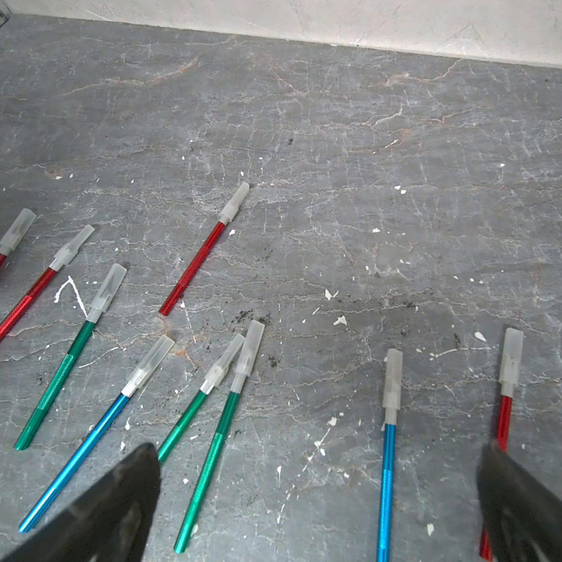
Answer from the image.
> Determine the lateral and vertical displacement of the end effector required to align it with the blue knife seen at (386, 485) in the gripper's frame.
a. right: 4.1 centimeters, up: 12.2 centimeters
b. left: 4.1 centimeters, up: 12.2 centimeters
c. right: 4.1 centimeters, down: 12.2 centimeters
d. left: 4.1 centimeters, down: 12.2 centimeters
c.
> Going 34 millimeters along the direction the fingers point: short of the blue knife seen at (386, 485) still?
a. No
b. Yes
b.
